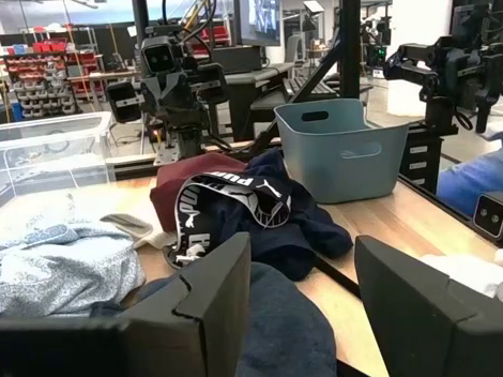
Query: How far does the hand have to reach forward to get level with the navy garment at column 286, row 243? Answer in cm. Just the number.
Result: 27.0
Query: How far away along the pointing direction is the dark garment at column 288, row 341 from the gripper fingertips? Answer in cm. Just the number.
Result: 15.5
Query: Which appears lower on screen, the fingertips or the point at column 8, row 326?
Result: the point at column 8, row 326
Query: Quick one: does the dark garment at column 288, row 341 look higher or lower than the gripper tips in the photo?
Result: lower
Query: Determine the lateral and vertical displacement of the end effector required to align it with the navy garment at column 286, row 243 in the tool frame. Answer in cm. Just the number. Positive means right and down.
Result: [0.6, 14.8]
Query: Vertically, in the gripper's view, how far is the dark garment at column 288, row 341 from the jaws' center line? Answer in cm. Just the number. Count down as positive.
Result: 18.6
